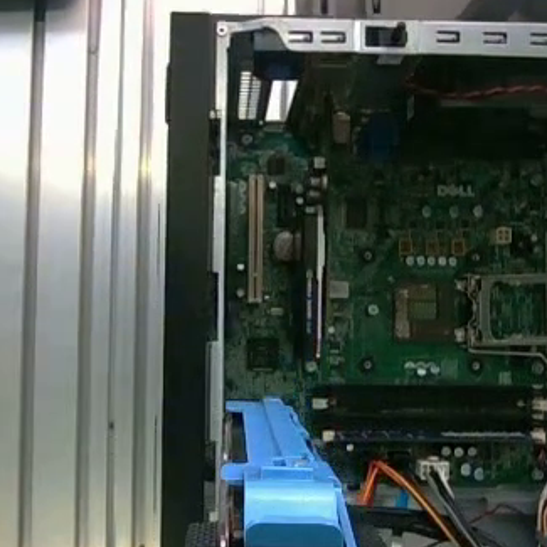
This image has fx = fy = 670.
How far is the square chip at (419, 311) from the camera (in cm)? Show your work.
Actual span ~ 4.2 cm
Endpoints: (394, 311), (455, 311)
Span in the image = 455 - 394 = 61 px
Depth = focal length * actual span / span in the image = 670 * 4.2 / 61 = 46.1 cm
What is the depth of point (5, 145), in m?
0.479
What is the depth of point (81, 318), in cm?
47.4
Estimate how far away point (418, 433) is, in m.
0.441
